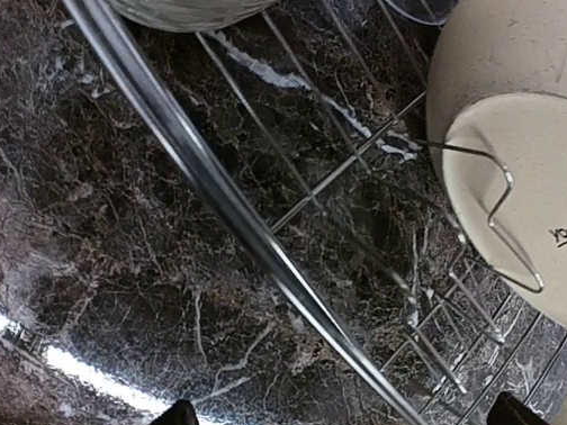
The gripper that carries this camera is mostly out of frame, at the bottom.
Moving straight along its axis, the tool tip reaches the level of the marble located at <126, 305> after 62 mm.
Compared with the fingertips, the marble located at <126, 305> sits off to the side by 98 mm left.
